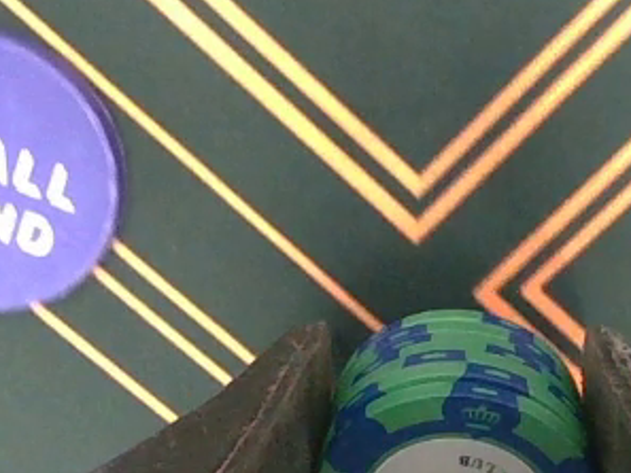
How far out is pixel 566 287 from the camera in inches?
6.00

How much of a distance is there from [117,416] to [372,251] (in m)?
0.057

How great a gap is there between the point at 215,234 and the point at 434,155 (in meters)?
0.040

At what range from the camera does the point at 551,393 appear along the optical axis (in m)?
0.109

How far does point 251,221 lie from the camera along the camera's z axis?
0.159 metres

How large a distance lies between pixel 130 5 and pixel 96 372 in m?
0.065

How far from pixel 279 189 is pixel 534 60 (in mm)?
47

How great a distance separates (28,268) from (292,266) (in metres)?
0.044

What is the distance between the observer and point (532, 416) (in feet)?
0.372

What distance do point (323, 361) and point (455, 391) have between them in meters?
0.025

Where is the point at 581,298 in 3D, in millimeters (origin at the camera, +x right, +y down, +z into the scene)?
(45, 11, 152)

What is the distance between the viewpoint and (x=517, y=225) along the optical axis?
15.1cm

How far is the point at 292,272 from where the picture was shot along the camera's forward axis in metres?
0.160

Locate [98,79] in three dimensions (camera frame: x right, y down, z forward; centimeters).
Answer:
(-3.4, -2.5, 15.6)

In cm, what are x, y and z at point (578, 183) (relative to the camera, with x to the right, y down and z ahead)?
(4.3, -0.9, 14.7)

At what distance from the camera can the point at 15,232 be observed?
0.163m

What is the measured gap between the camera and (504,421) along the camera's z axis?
11.6cm

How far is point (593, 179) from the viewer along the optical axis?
14.6cm
